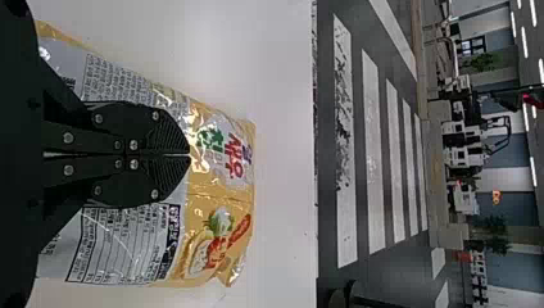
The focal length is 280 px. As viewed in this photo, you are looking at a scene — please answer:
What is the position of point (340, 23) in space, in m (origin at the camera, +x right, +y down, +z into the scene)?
(0.629, -1.265, 2.717)

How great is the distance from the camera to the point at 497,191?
11.200 m

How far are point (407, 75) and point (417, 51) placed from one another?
1.345 m

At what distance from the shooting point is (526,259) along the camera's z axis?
10836mm

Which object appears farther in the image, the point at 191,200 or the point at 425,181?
the point at 425,181

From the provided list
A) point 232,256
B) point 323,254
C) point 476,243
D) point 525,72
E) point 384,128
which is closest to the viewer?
point 232,256

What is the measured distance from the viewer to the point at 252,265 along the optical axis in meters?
0.364

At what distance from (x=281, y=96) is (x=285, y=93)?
0.049 ft

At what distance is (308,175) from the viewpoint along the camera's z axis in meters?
0.498

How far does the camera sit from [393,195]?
3.679 metres

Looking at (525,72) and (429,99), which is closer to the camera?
(429,99)

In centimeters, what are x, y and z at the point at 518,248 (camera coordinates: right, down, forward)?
(965.8, 380.6, 1101.0)

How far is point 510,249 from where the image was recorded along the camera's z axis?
11161mm

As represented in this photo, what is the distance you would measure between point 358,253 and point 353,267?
0.163 m

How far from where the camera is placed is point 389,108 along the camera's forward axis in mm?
3897

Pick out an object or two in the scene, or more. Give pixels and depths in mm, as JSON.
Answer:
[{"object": "yellow bag", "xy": [218, 186], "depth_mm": 244}]

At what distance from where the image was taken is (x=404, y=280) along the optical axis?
3794mm
